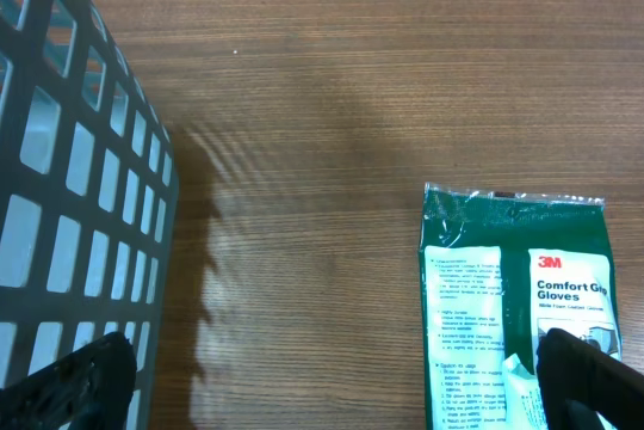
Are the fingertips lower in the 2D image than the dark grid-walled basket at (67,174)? yes
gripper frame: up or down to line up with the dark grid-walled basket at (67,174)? up
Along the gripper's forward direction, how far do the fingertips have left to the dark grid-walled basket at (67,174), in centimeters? approx. 6.5 centimeters
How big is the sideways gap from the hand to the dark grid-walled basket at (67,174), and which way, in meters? 0.100 meters to the left
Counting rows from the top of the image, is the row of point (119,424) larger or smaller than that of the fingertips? larger
